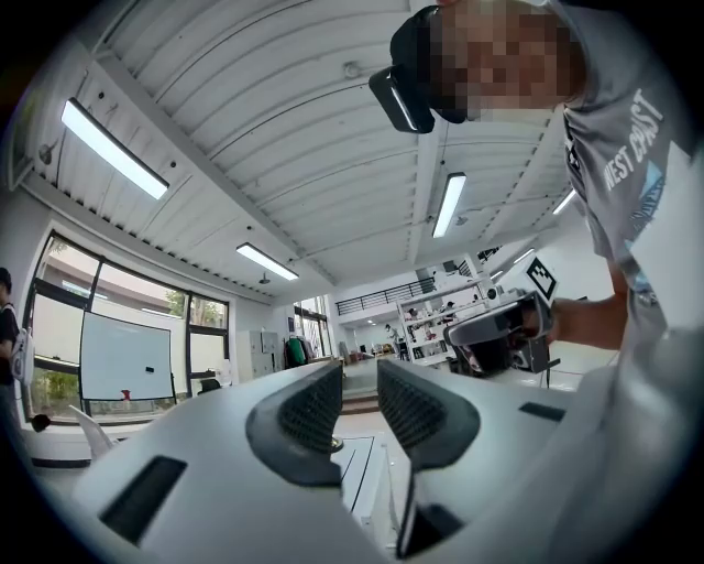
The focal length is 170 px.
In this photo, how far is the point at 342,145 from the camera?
50.28 inches

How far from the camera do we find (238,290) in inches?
126.99

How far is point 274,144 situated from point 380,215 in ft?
5.260

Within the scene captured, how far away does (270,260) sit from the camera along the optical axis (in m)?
2.086

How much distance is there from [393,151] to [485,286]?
3408mm

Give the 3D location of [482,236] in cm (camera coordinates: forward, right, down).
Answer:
(345.0, 316.6, -109.3)

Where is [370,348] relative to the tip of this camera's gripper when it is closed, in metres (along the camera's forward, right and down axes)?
(5.923, 0.581, 2.556)

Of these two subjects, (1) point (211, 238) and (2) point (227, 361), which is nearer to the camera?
(1) point (211, 238)

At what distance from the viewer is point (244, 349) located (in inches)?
108.49

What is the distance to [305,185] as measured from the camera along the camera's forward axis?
159.8cm

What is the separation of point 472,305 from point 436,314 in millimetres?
741

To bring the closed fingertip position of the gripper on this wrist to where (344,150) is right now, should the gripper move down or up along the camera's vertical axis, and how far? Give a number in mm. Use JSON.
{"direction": "up", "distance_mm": 1274}

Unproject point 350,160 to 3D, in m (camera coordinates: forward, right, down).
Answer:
(1.430, -0.043, -1.188)

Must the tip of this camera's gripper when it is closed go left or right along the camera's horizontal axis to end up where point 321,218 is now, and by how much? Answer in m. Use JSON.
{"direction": "left", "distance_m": 0.450}

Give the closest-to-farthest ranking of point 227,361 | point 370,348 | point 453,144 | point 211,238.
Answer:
point 453,144 → point 211,238 → point 227,361 → point 370,348

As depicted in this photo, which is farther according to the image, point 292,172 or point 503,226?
point 503,226

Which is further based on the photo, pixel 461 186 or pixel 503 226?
pixel 503 226

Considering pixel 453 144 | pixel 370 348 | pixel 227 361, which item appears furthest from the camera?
pixel 370 348

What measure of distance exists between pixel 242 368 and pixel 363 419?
2427 mm

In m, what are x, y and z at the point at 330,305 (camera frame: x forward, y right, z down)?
(5.818, -0.860, 0.906)

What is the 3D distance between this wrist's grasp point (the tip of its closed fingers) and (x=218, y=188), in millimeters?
1806

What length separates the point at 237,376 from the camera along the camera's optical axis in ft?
8.547

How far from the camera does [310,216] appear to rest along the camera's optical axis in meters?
2.044

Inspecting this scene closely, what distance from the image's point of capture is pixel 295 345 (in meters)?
4.198

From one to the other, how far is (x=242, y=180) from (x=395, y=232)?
2347 mm

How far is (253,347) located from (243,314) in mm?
943

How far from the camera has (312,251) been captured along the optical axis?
279.9cm
